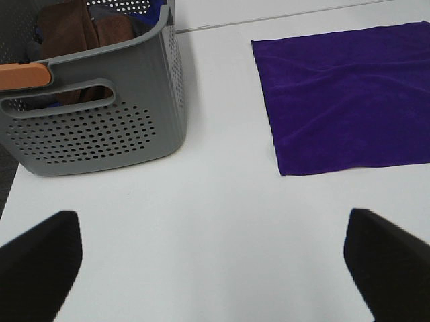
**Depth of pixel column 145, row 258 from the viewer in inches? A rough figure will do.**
15

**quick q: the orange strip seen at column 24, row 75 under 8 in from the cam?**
Nope.

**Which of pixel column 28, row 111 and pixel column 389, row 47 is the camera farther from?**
pixel column 389, row 47

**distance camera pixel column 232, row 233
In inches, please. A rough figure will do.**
15

